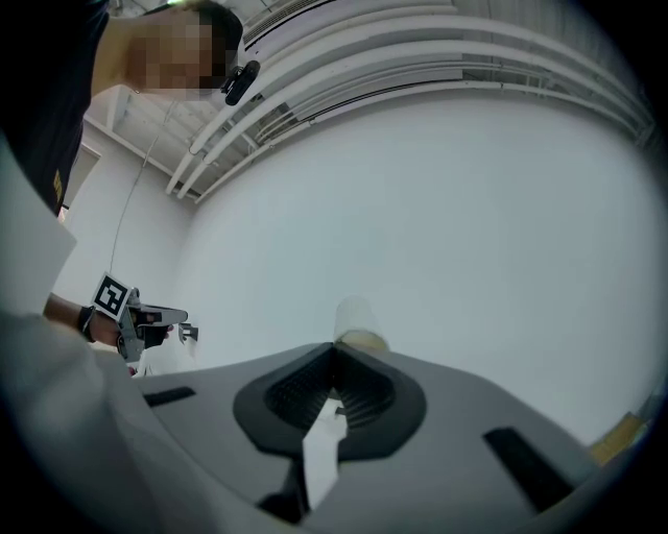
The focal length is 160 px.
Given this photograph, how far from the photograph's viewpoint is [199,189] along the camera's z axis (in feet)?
5.302

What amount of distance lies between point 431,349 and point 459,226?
0.364m

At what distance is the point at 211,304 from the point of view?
2.690 feet

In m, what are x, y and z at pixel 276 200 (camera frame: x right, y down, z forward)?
(-0.328, -0.344, 0.817)

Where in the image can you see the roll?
(355,318)

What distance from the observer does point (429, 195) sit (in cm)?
46.5

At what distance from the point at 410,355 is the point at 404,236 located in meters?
0.346

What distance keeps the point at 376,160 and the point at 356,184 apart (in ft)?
0.513

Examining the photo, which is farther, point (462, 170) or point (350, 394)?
point (462, 170)

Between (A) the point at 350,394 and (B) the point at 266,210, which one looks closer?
(A) the point at 350,394

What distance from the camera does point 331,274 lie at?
1.737ft

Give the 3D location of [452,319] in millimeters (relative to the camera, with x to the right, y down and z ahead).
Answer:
(308, 151, 341)

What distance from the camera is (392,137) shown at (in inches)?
24.37

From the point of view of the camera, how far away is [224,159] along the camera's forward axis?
1.420 m

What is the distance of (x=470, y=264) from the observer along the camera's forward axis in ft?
1.172

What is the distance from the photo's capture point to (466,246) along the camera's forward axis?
37.5cm

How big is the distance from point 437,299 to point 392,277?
139mm

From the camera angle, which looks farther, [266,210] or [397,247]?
[266,210]
